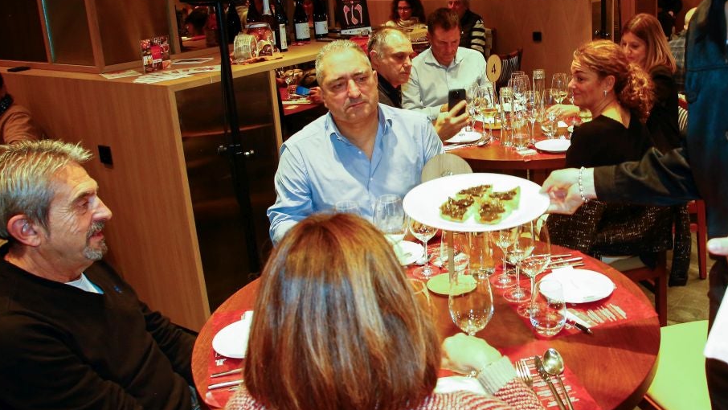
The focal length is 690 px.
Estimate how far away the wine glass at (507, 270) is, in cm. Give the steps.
Endpoints: (505, 228), (505, 290)
Real span ≈ 18.1 cm
Span in the image = 290 - 228 = 62 px
Depth = focal length · real span / span in the image = 690 · 18.1 / 62 = 201.4 cm
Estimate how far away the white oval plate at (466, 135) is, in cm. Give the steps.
Endpoints: (445, 141), (480, 139)
Real span ≈ 20.3 cm
Span in the image = √((480 - 445)² + (141 - 139)²) = 35 px
Depth = focal length · real span / span in the image = 690 · 20.3 / 35 = 400.2 cm
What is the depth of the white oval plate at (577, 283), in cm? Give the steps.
Endpoints: (540, 281), (614, 289)
Real span ≈ 21.6 cm
Span in the image = √((614 - 540)² + (289 - 281)²) = 74 px
Depth = focal length · real span / span in the image = 690 · 21.6 / 74 = 201.4 cm
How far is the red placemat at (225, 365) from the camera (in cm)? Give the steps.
Endpoints: (237, 313), (224, 406)
Real span ≈ 24.2 cm
Span in the image = √((237 - 224)² + (406 - 313)²) = 94 px
Depth = focal length · real span / span in the image = 690 · 24.2 / 94 = 177.6 cm
